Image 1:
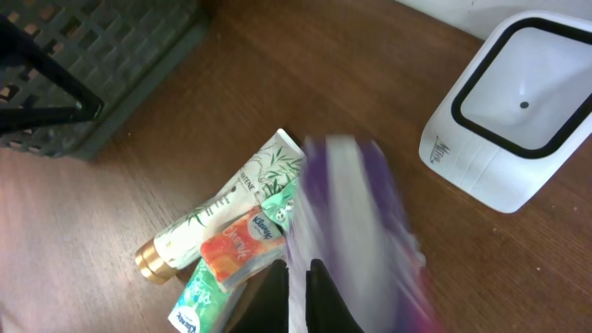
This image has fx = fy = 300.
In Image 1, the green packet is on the left.
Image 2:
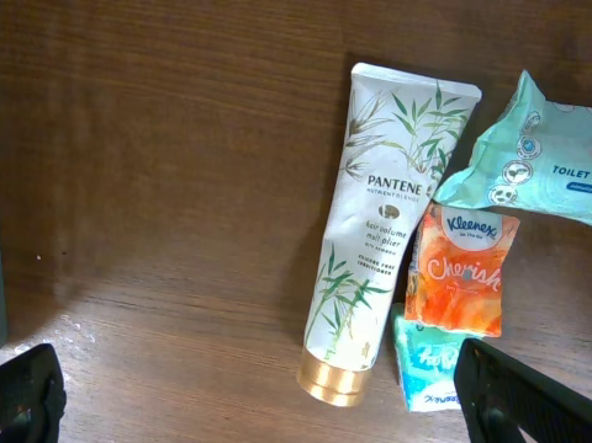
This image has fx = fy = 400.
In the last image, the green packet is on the right.
